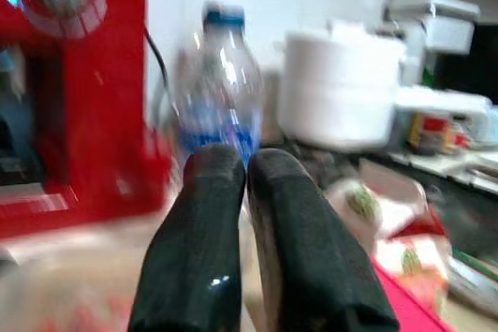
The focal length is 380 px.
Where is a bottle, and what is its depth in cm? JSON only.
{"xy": [220, 95], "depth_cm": 26.3}
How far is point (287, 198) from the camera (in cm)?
7.2
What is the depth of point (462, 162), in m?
0.719
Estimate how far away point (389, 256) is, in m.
0.256
